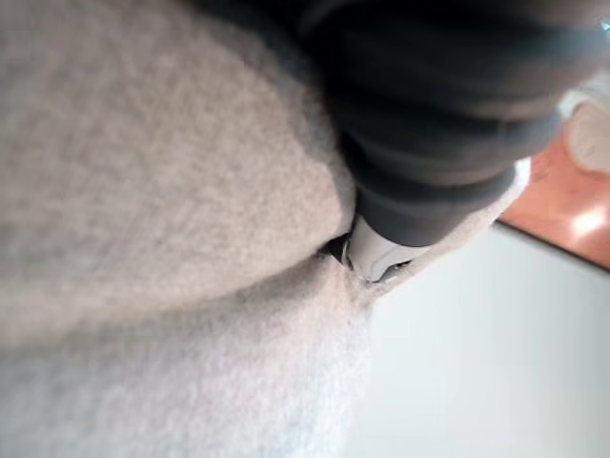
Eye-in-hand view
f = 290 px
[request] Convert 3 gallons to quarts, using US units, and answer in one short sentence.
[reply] Three US gallons equal 12 quarts.
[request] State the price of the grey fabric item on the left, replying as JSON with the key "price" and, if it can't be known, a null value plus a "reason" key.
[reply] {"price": null, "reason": "The photo doesn't show what the fabric item costs."}
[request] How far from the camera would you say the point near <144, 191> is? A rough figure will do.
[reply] 5 cm
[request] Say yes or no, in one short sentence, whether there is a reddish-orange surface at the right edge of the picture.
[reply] Yes, there is a reddish-orange surface at the right edge.
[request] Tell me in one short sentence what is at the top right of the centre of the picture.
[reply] It is a black ribbed part that looks like a flexible bellows cover.
